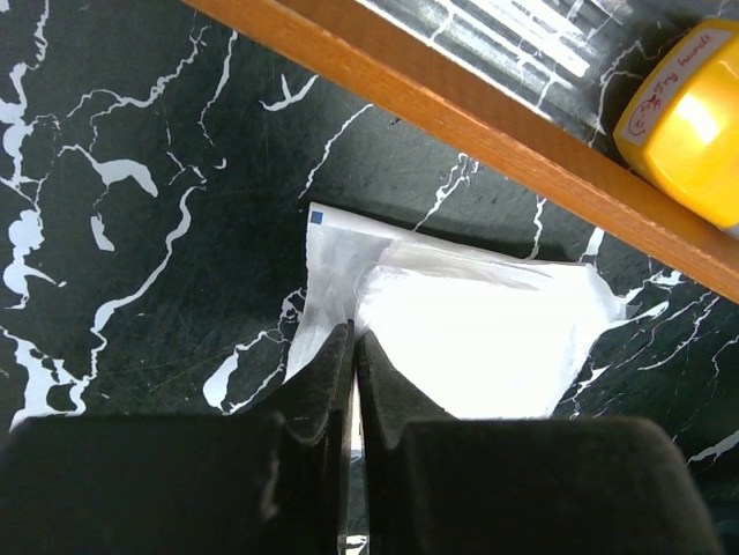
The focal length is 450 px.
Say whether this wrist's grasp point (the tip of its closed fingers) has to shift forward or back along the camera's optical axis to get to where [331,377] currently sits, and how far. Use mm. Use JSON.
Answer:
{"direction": "back", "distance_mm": 50}

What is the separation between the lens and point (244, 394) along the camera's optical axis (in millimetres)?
166

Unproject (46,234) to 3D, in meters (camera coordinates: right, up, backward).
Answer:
(-0.089, 0.013, -0.127)

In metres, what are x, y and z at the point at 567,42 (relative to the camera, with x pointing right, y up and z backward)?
(0.054, 0.062, -0.116)

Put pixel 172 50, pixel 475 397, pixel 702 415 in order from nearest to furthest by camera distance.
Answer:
pixel 172 50 → pixel 475 397 → pixel 702 415

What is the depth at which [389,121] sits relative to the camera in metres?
0.12

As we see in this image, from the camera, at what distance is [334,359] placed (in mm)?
111

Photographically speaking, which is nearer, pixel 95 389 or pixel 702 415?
pixel 95 389

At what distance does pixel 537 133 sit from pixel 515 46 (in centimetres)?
2.8

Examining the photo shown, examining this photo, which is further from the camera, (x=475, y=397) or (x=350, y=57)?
(x=475, y=397)

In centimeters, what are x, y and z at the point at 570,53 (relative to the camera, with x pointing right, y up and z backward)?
(5.5, 6.0, -11.8)

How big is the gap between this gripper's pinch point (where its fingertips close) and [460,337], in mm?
37

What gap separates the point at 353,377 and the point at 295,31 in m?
0.08

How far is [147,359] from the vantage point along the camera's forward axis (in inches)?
6.00

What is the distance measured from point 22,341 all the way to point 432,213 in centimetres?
13.6

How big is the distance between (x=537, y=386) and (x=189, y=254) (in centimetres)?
13.5

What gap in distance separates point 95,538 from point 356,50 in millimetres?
84

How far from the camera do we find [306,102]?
118 millimetres

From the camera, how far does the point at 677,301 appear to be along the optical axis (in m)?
0.17

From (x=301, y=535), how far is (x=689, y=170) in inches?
4.92

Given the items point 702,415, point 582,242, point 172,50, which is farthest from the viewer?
point 702,415

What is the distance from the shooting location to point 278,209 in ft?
0.43

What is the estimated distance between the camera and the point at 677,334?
178mm

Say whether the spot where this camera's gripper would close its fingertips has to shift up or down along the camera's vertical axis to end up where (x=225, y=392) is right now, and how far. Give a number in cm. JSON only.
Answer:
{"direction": "down", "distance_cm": 2.2}

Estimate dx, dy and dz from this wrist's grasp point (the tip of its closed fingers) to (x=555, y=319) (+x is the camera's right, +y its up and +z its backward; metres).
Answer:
(0.071, 0.005, -0.010)

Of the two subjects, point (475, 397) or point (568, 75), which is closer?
point (568, 75)

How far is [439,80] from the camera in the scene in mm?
95
